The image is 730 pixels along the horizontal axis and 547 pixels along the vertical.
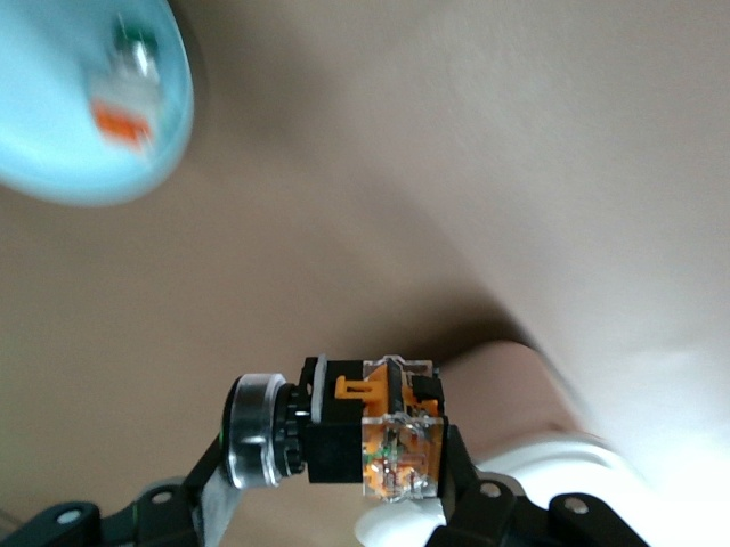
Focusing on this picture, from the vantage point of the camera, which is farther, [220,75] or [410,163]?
[410,163]

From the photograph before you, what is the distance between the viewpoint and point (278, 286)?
1.329 feet

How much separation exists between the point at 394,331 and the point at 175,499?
1.131 ft

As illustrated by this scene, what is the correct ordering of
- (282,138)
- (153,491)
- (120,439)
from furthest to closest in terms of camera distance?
1. (120,439)
2. (282,138)
3. (153,491)

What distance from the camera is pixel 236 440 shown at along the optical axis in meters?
0.13

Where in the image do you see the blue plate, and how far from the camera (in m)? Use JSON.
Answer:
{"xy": [81, 149], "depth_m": 0.315}

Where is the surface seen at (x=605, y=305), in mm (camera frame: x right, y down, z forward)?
(237, 28, 440)

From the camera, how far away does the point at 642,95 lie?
31.7cm

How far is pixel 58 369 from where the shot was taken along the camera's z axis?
0.46 m

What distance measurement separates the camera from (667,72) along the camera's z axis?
0.31m

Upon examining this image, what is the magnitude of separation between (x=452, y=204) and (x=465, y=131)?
2.39 inches

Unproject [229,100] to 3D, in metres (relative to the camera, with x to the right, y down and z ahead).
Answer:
(-0.096, -0.123, 0.304)

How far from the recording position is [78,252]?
0.37 meters

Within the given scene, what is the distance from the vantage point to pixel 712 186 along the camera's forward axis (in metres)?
0.36

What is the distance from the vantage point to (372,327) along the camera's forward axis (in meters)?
0.44

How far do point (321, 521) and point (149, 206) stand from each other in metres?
0.56

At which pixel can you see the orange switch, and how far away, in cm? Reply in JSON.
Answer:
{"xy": [371, 427], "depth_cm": 12.8}

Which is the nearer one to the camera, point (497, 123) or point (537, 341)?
point (497, 123)

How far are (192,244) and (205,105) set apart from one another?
0.12 metres
